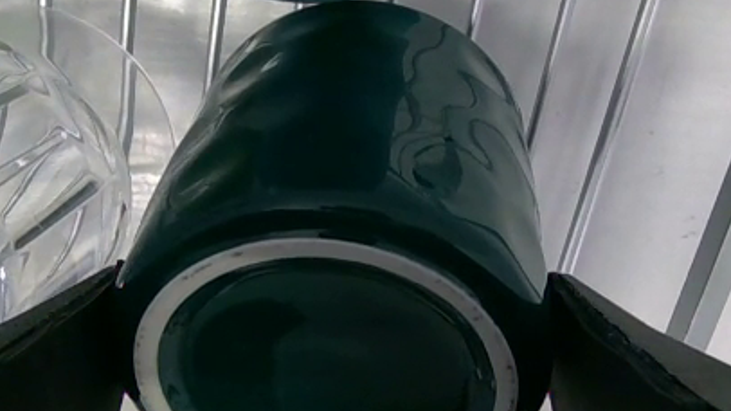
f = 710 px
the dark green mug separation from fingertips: 4.1 cm
